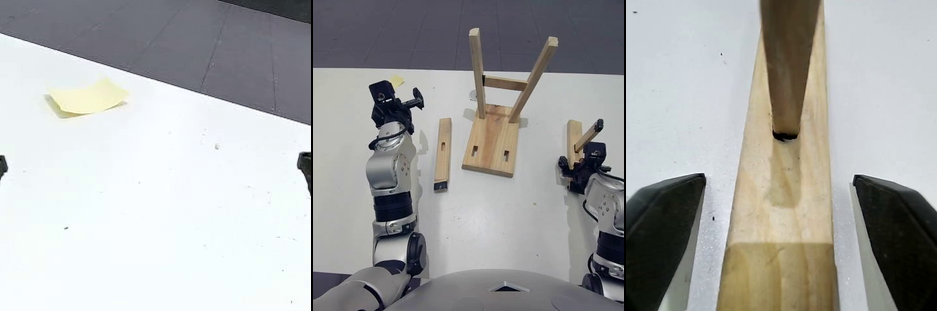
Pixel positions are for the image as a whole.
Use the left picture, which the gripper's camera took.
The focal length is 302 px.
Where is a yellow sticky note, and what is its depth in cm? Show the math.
Location: (87, 97)
Endpoints: (57, 105), (124, 90)
Size in pixels = √((124 - 57)² + (105 - 90)²) = 69 px
Real size ≈ 8.5 cm
Distance from the camera = focal length · real size / size in pixels = 302 · 8.5 / 69 = 37.2 cm
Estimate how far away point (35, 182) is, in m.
0.255
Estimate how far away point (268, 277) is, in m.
0.225
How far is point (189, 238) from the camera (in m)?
0.239
